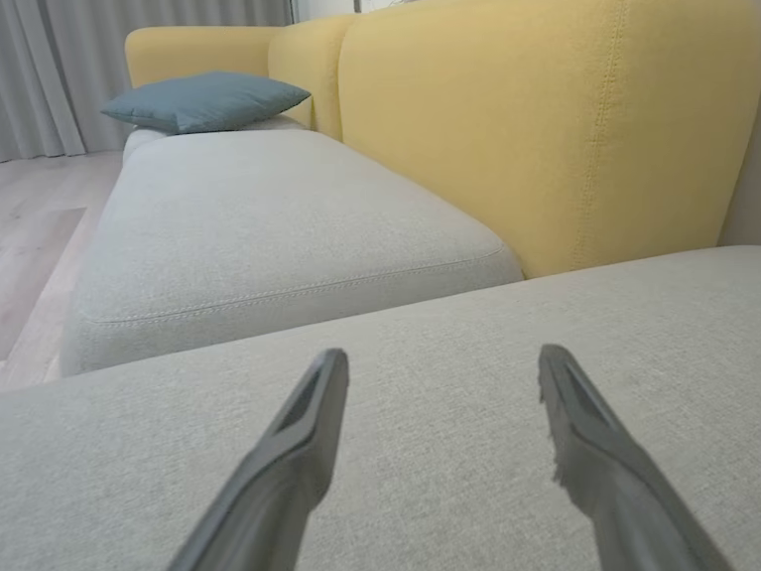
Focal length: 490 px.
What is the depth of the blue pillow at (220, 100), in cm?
155.8
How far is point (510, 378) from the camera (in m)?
0.312
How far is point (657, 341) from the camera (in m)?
0.355
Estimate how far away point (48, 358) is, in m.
1.001
